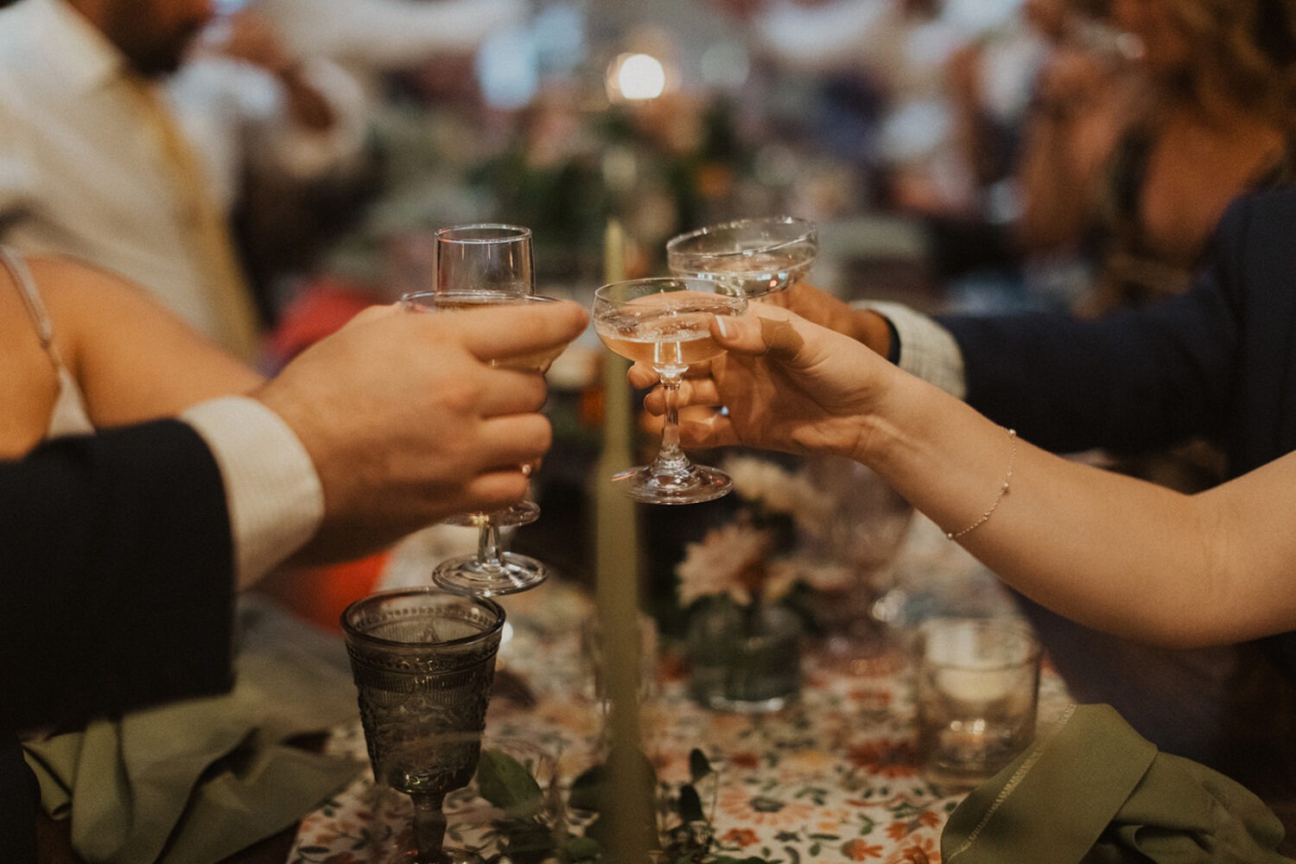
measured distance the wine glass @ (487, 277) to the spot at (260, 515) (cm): 19.1
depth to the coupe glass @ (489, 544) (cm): 96.2
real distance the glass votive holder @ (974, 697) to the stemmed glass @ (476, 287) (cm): 36.8
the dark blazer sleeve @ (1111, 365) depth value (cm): 129.6
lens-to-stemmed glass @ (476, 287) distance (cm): 93.8
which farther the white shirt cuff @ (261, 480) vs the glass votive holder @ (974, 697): glass votive holder
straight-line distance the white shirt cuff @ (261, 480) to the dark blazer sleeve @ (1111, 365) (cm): 69.9
